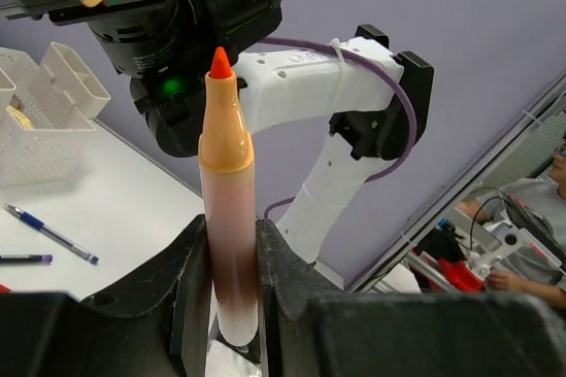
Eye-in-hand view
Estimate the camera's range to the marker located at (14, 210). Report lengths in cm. Its depth is about 51.7 centimetres.
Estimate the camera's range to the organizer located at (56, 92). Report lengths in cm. Its depth is about 62.2 centimetres.
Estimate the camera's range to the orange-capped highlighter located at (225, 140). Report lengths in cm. Its depth is about 9.4 centimetres.
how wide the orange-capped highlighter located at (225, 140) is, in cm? Around 1.3 centimetres, I'd say.
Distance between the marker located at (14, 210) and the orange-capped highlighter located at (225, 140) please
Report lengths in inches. 20.5 inches or so.
